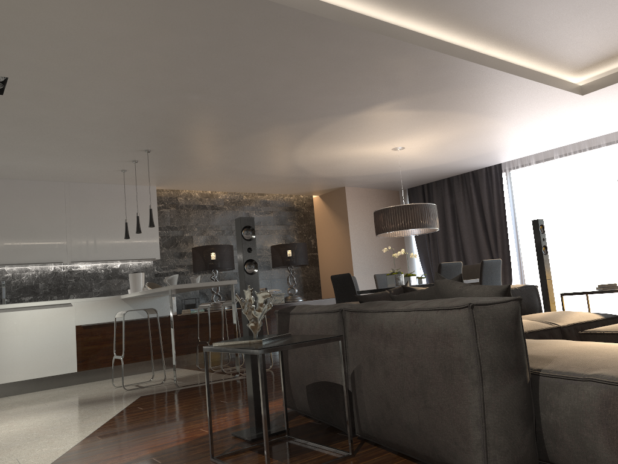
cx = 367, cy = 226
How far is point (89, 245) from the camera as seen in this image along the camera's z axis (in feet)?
22.4

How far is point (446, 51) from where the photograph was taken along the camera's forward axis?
4113 millimetres

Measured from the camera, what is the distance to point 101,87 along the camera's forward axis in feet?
13.4

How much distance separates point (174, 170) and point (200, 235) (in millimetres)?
1641

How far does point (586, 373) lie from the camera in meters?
1.90

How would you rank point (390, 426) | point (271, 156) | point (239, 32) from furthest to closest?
1. point (271, 156)
2. point (239, 32)
3. point (390, 426)

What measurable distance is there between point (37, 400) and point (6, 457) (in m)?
2.46

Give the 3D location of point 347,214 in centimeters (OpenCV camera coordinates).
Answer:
(-32, -20, 880)

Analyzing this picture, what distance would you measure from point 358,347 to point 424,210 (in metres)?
3.87

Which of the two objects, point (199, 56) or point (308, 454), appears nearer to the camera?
point (308, 454)

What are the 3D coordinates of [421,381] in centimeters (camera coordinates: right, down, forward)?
(22, 62, 214)

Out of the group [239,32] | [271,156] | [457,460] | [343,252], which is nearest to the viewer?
[457,460]

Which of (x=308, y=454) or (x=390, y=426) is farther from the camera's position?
(x=308, y=454)

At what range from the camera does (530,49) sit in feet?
15.2

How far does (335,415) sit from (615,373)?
158 cm

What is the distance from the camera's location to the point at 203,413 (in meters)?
3.83

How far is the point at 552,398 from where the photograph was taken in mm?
1981

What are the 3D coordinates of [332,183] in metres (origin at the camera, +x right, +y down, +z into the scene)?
(-0.56, -0.69, 8.50)

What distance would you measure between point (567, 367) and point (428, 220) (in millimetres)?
4373

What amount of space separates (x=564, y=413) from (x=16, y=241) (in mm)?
6608

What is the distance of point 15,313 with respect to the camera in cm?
593

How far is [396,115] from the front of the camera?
5.46m
